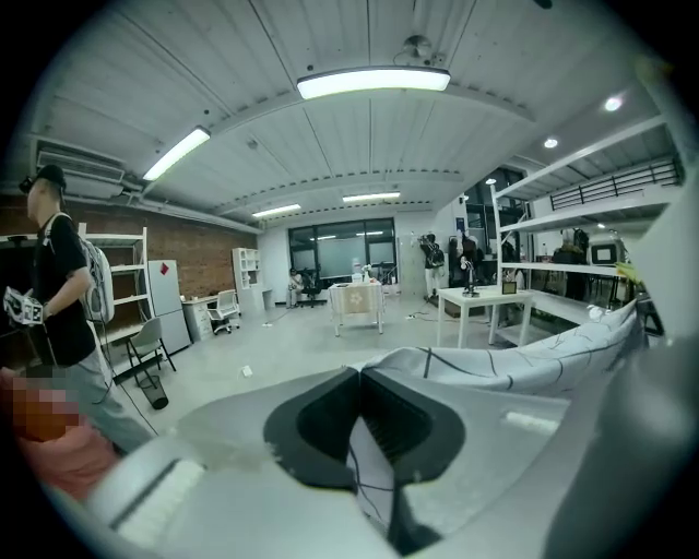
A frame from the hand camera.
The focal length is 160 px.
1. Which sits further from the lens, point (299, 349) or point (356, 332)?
point (356, 332)
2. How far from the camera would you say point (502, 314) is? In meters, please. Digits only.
2.06
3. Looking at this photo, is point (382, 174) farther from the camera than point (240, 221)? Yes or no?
no
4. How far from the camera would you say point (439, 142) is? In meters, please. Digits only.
1.81
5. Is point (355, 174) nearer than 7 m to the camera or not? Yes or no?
yes
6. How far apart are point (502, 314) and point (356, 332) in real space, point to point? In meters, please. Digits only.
2.40
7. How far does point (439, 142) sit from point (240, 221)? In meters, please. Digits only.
5.08
